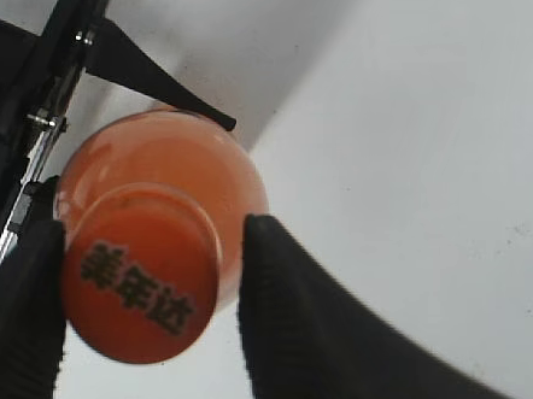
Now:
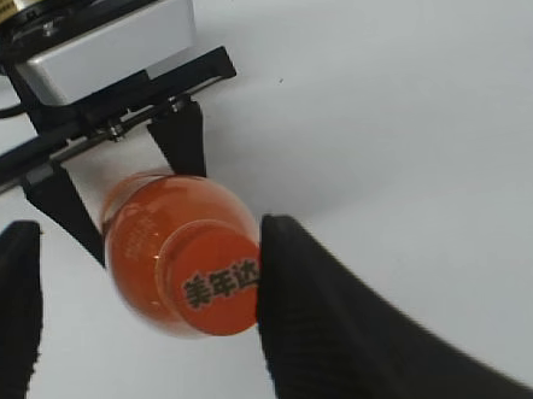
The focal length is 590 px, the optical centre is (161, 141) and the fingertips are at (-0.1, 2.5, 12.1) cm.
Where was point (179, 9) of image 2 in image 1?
out of view
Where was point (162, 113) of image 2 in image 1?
[83, 56]
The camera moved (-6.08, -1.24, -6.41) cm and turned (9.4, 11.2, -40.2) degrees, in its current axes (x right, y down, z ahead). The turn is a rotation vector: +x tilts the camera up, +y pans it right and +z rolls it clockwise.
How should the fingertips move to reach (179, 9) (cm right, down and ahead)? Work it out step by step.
Match in image 1: out of view, so can't triangulate
Estimated depth ≈ 22.8 cm
Right of the camera = (x − centre x) × depth ÷ focal length = (179 − 161) × 22.8 ÷ 590 = 0.7 cm
Down from the camera = (y − centre y) × depth ÷ focal length = (9 − 141) × 22.8 ÷ 590 = -5.1 cm
Offset = (right, down, depth) − fingertips = (0.7, -5.1, 22.8) − (-0.1, 2.5, 12.1) = (0.8, -7.6, 10.7) cm
Between the fingers? no
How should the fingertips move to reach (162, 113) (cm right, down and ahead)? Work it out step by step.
Match in image 1: (83, 56)
Lens distortion: small
Without the rotation = (83, 56) rotated by (-9.4, -11.2, 40.2) degrees = (16, 74)
Disparity in x = 16 − 162 = -146 px
Pixels from centre = 16 − 161 = -145 px
Depth = (focal length × move right − pixels from centre × move ahead) ÷ disparity = (590 × (-6.08) − (-145) × (-6.41)) ÷ (-146) = (-3587.2 − 929.45) ÷ (-146) = -4516.65 ÷ (-146) = 30.9 cm
Right of the camera = (x − centre x) × depth ÷ focal length = (162 − 161) × 30.9 ÷ 590 = 0.1 cm
Down from the camera = (y − centre y) × depth ÷ focal length = (113 − 141) × 30.9 ÷ 590 = -1.5 cm
Offset = (right, down, depth) − fingertips = (0.1, -1.5, 30.9) − (-0.1, 2.5, 12.1) = (0.2, -4.0, 18.8) cm
Between the fingers? no
